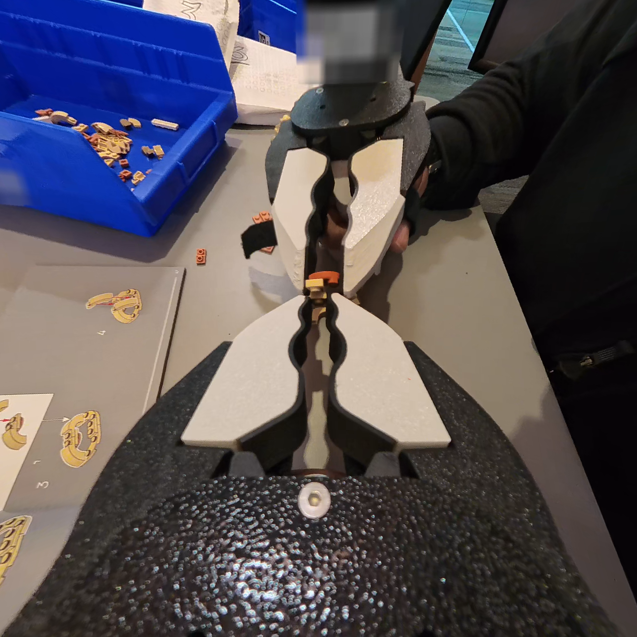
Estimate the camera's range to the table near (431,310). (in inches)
9.9 inches.
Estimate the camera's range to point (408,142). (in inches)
5.6 inches.
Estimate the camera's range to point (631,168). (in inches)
7.2 inches.
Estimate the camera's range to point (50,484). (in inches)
6.3 inches.
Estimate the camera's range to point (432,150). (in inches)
10.1 inches.
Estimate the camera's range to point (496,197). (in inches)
14.0 inches.
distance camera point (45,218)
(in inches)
10.2 inches.
